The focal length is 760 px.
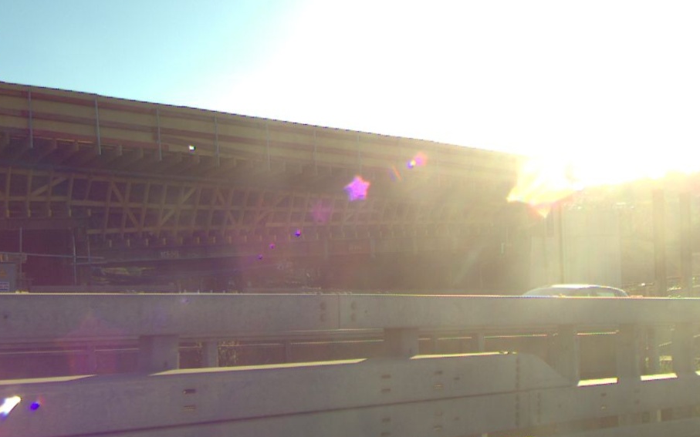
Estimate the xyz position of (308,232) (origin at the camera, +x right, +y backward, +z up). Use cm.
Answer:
(-151, -2699, -48)

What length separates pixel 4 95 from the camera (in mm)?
17842

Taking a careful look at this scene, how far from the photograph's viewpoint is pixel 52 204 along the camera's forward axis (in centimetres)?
2297

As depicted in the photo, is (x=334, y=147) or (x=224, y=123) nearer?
(x=224, y=123)

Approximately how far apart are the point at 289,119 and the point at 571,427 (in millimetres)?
19688

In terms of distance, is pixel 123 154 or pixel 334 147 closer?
pixel 123 154

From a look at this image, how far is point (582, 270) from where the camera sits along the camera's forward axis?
35.0 metres

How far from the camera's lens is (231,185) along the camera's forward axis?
26122mm

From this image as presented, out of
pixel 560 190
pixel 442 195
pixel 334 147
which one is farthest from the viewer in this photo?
pixel 560 190

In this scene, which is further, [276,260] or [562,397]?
[276,260]

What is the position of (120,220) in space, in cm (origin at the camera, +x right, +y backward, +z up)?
(-691, -2216, -1)

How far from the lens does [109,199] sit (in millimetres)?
21871

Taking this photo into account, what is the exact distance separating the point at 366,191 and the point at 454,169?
319 cm

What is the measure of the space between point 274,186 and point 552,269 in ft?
45.2

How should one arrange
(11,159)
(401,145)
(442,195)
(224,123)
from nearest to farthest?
(11,159), (224,123), (401,145), (442,195)

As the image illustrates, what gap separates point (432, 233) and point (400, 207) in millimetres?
2245

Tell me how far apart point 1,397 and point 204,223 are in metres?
22.4

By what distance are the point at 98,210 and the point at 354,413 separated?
22.6 m

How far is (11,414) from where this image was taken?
655 cm

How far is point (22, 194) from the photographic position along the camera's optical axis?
2002 centimetres

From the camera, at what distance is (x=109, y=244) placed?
22208 millimetres

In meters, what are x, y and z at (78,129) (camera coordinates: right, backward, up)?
(-6.99, -18.94, 2.26)

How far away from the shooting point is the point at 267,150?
75.2 feet
